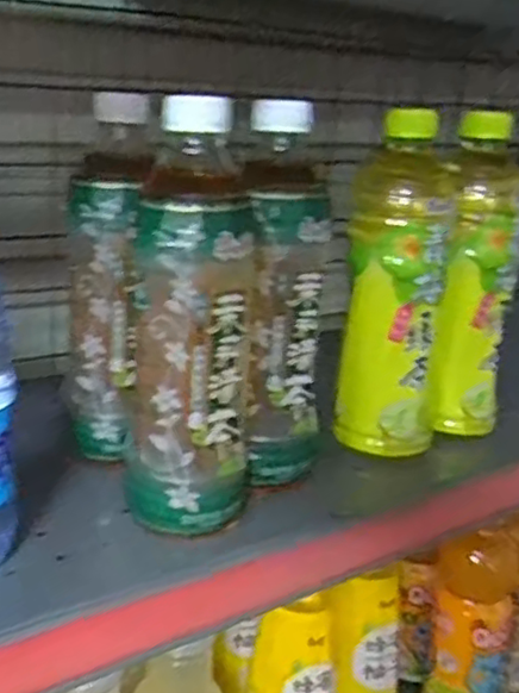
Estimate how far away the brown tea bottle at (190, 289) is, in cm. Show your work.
Opposite edges: (196, 95), (185, 534)
Actual size: about 22.4 cm
Size in pixels = sqrt((196 - 185)^2 + (534 - 95)^2) = 439 px
Focal length: about 780 px
Distance from the camera = focal length * actual size / size in pixels = 780 * 22.4 / 439 = 39.8 cm
